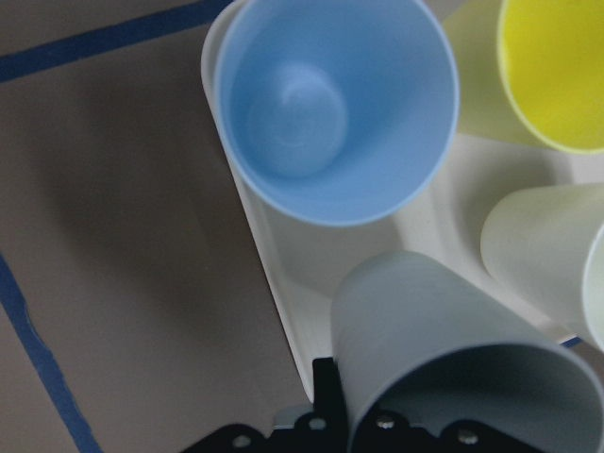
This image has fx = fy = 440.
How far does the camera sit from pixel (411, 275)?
15.9 centimetres

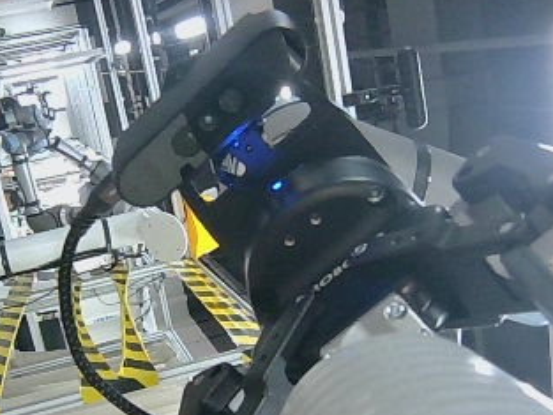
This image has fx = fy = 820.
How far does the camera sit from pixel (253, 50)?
29.2 centimetres

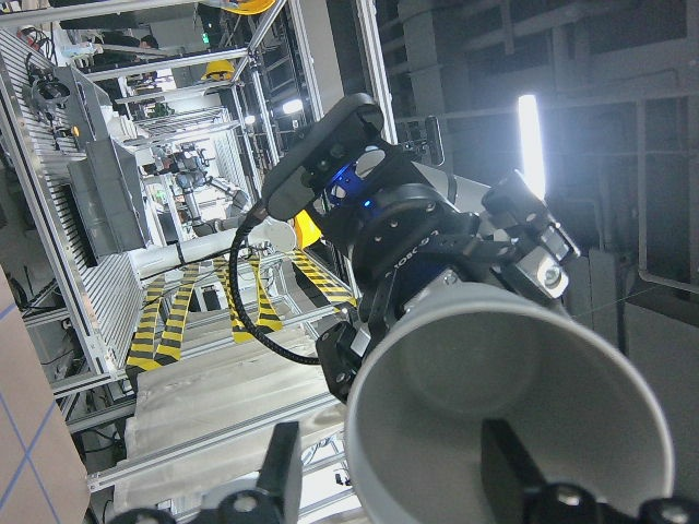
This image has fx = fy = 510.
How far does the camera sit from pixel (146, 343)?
198.2 centimetres

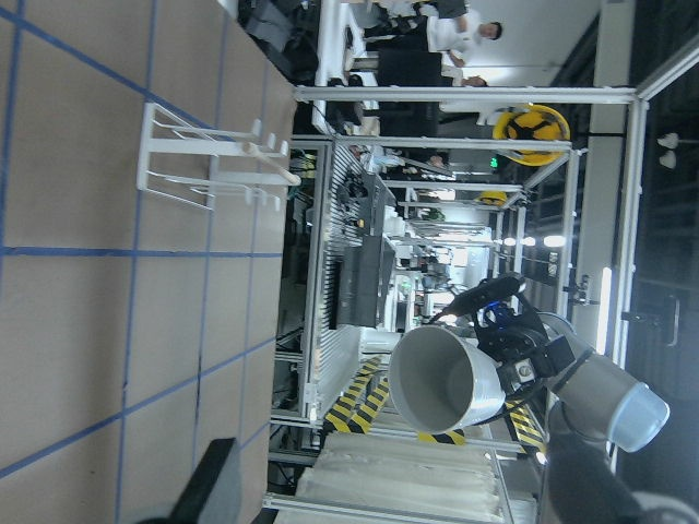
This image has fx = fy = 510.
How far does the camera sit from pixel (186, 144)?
73.4 centimetres

